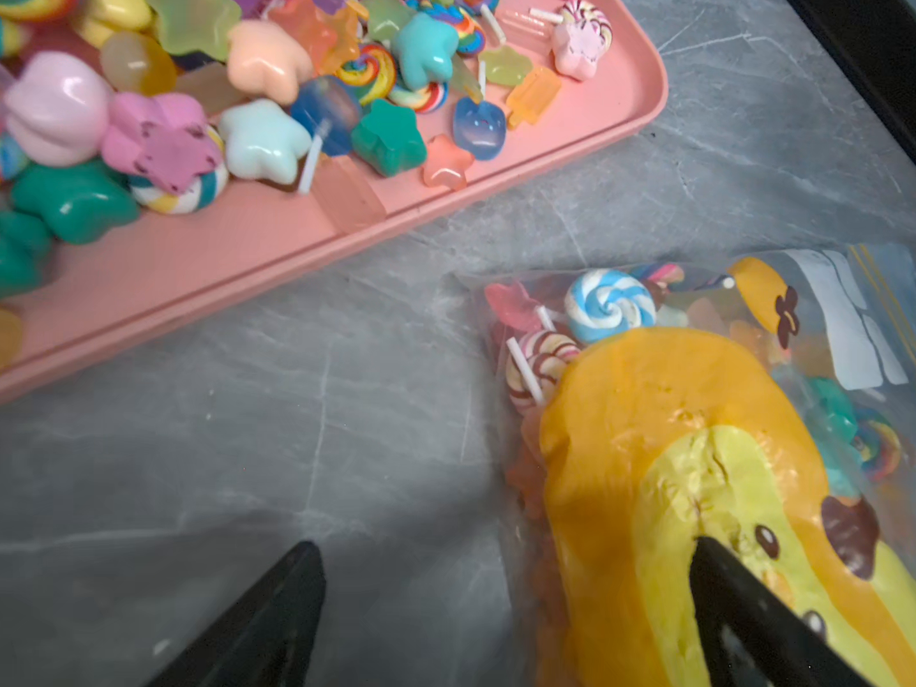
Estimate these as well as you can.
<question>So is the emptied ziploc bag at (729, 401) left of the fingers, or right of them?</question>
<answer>Right.</answer>
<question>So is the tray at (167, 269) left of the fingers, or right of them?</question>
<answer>Left.</answer>
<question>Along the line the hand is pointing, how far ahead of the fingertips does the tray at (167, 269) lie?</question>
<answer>0.043 meters.</answer>
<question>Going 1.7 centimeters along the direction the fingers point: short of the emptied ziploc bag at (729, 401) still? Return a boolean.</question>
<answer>True</answer>
